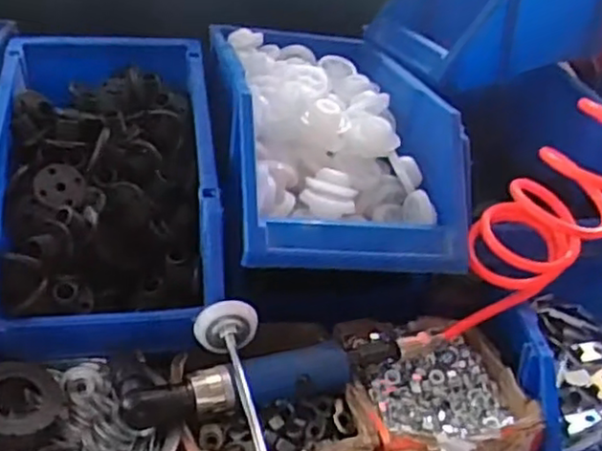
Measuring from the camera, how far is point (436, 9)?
0.745 meters

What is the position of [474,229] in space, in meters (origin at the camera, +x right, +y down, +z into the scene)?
(0.156, 0.004, 0.617)

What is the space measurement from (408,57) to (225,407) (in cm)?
43.6

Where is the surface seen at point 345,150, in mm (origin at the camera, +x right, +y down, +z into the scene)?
(43, -73, 661)

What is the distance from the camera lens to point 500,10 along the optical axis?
68.9 centimetres

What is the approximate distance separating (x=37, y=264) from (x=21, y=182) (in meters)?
0.084

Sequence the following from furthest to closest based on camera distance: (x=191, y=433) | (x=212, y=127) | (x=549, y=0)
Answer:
(x=549, y=0)
(x=212, y=127)
(x=191, y=433)

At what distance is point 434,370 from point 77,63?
1.581ft

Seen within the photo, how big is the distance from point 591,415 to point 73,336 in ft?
1.413

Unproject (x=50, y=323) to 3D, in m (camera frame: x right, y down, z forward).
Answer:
(-0.202, 0.079, 0.543)

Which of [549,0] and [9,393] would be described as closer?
[9,393]

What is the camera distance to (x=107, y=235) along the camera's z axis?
22.98 inches

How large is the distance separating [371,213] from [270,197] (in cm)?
11.0

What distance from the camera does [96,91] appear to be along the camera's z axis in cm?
67.1

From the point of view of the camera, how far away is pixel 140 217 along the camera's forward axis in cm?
59.5

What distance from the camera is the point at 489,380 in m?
0.587

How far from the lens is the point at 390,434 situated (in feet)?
1.646

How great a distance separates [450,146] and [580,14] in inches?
11.24

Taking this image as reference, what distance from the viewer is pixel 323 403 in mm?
557

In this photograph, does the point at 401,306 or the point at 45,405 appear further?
the point at 401,306

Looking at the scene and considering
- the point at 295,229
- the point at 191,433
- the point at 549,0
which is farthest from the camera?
the point at 549,0

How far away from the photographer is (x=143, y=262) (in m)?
0.589

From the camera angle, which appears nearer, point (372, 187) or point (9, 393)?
point (9, 393)
